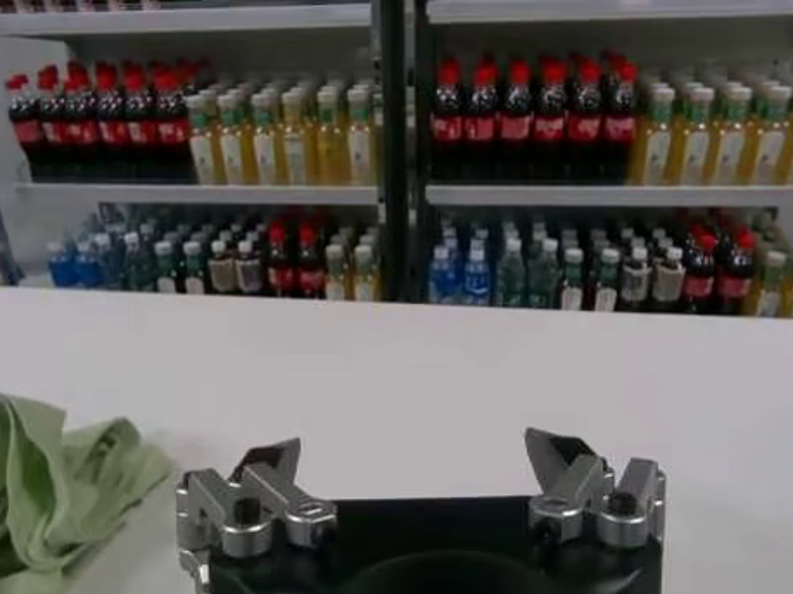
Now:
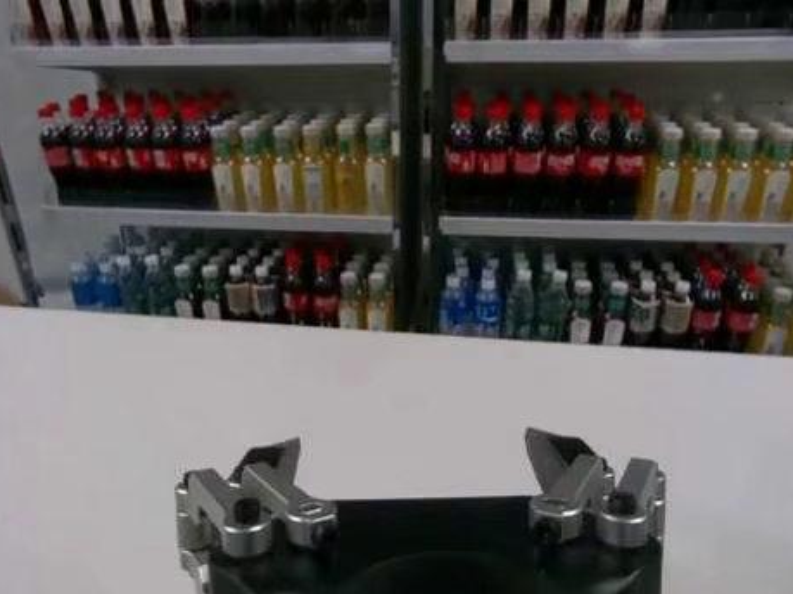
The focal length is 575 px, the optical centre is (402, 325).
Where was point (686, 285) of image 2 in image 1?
[678, 252]
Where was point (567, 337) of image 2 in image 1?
[559, 307]
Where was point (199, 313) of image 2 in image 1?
[182, 290]
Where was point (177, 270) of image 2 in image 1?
[158, 247]
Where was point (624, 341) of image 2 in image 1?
[617, 308]
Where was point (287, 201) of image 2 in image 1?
[269, 173]
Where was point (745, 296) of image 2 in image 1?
[738, 261]
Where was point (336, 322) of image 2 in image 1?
[322, 296]
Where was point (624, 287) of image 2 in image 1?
[615, 255]
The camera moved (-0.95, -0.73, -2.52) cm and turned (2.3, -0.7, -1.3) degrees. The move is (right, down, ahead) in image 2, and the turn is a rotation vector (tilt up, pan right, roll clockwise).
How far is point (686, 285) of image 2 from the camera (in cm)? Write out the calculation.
In image 1: (678, 252)
Lens distortion: small
Without the rotation = (678, 252) rotated by (-2.3, 0.7, 1.3) degrees = (687, 281)
Shift in y = 281 - 285 = -4 px, too small to triangulate
Estimated depth ≈ 126.9 cm
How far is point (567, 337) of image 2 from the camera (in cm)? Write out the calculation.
In image 1: (559, 307)
Lens distortion: small
Without the rotation = (559, 307) rotated by (-2.3, 0.7, 1.3) degrees = (567, 334)
Shift in y = 334 - 337 = -3 px, too small to triangulate
Estimated depth ≈ 135.1 cm
